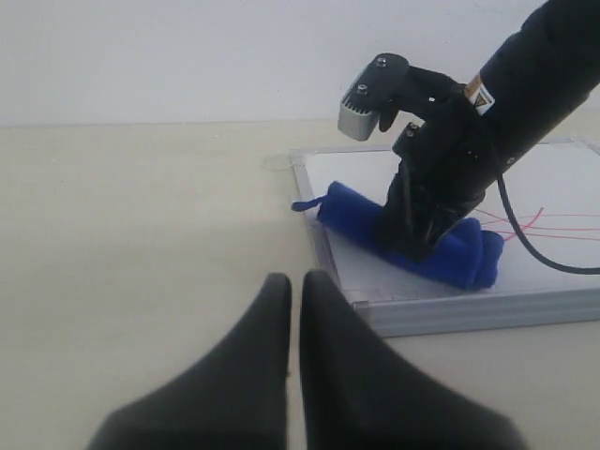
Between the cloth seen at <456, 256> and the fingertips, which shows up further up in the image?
the cloth seen at <456, 256>
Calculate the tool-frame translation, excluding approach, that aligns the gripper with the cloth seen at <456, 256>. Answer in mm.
127 right, 101 down
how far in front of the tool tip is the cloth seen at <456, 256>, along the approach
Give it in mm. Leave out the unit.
238
